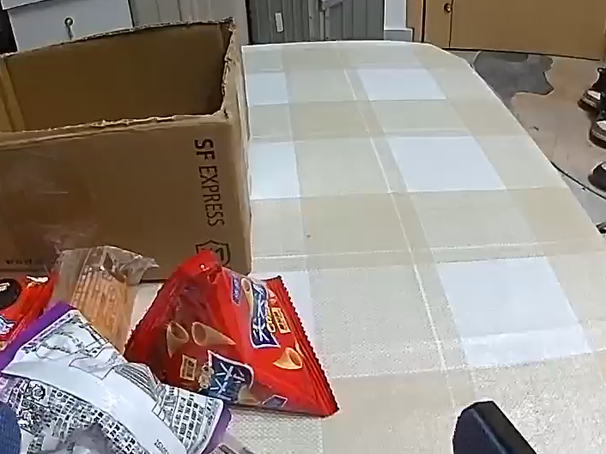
### Comparing the brown cardboard box located at [114, 136] with the red cookie pack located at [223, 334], is it an error to call the brown cardboard box located at [114, 136] the larger one?
No.

### At the same range, which of the brown cardboard box located at [114, 136] or the red cookie pack would return fewer points to a depth camera?
The red cookie pack.

